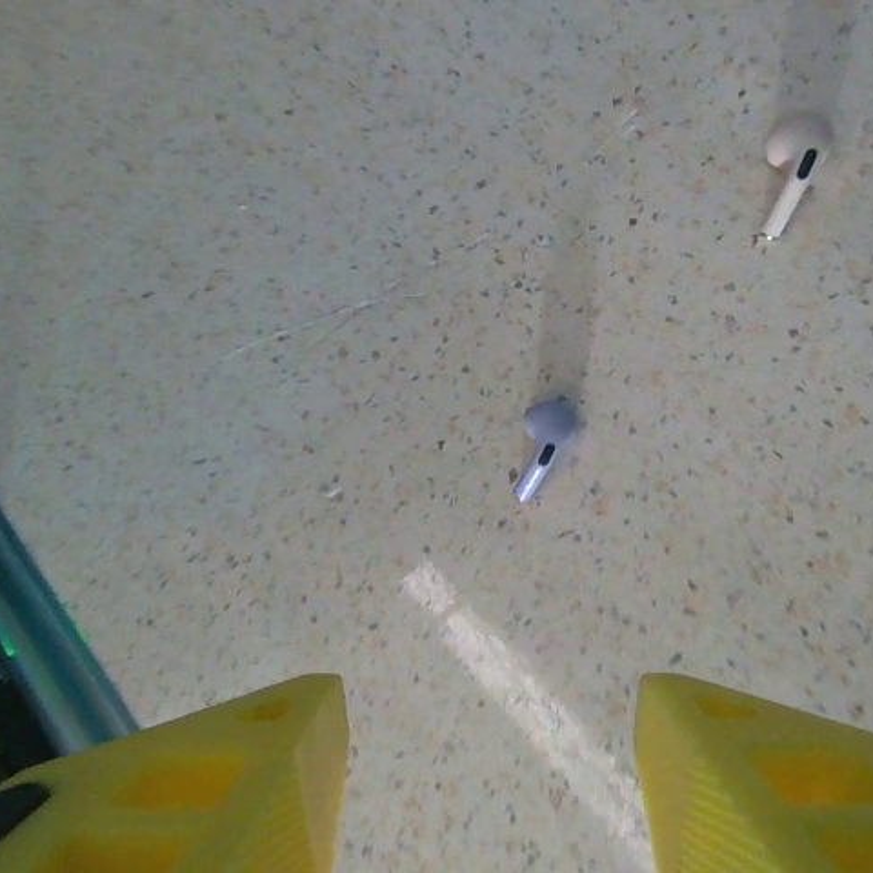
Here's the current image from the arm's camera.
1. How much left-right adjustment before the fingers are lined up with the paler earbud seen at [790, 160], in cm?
right: 8.0 cm
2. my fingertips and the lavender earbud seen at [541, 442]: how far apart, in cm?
12.4 cm
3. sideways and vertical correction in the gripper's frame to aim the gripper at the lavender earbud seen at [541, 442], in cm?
right: 1.6 cm / down: 2.1 cm
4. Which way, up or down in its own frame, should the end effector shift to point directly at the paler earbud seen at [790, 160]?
up
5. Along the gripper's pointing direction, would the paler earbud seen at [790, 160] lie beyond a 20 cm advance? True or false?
false
